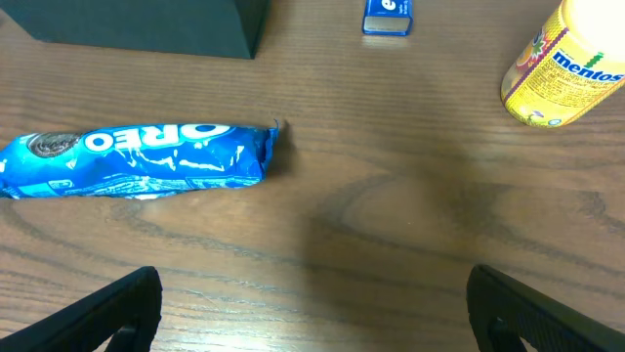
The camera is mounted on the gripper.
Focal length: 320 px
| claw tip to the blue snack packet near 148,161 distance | 13.5 centimeters. |
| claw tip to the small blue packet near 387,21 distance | 23.1 centimeters. |
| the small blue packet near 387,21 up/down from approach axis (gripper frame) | Up: 7.8 centimeters. |
